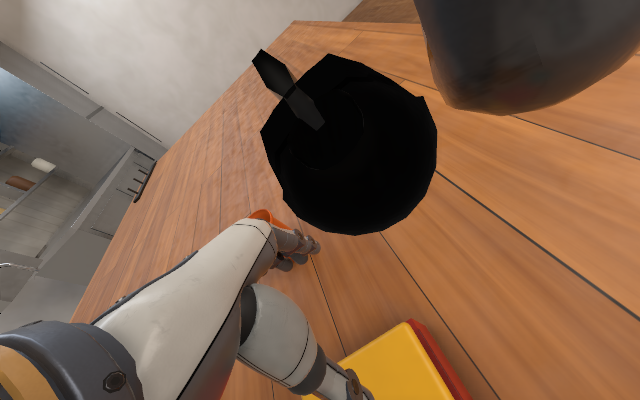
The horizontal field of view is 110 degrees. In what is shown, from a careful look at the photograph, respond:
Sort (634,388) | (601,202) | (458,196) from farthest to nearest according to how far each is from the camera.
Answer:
1. (458,196)
2. (601,202)
3. (634,388)

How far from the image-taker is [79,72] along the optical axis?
10.296 feet

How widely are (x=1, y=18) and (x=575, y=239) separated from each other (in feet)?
17.077

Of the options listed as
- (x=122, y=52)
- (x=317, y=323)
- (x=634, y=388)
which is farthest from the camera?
(x=122, y=52)

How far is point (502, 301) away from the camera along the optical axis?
23.5 centimetres

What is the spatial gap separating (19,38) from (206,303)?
5.035 metres

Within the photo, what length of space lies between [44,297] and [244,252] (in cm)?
445.0

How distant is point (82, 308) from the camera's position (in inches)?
42.43

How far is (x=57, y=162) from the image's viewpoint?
3246 mm

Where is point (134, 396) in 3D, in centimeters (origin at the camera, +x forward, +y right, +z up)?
(5.0, -4.1, -4.4)

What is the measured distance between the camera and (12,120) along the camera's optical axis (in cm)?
283.5

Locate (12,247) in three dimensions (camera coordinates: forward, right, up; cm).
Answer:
(279.6, -383.5, -59.2)

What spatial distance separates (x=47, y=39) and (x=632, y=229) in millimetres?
5068

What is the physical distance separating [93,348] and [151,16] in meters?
4.490

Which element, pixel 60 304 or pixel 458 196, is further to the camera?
pixel 60 304

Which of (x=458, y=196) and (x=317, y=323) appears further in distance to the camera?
(x=317, y=323)

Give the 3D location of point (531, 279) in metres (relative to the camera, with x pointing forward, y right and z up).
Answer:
(0.231, 0.218, -0.082)

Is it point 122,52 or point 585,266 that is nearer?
point 585,266

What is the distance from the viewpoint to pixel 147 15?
3.013 metres

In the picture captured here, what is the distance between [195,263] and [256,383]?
1.218 ft

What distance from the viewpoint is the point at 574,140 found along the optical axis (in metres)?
0.272

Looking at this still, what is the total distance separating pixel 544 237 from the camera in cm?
24.2

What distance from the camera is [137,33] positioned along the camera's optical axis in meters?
3.085
